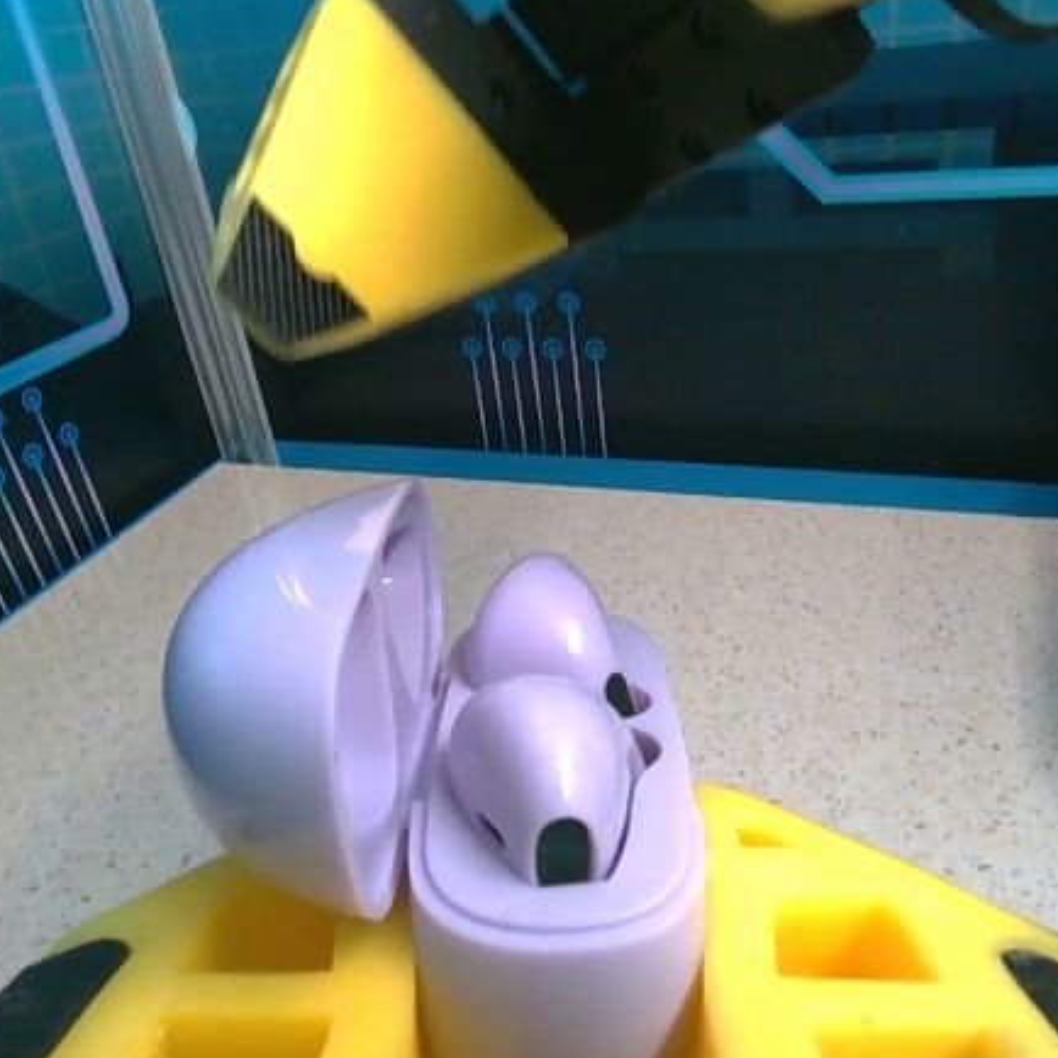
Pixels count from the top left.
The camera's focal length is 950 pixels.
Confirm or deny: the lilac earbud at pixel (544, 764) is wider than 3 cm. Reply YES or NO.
NO
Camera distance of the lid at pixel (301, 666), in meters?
~0.057 m
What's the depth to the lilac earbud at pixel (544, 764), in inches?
~2.3 in
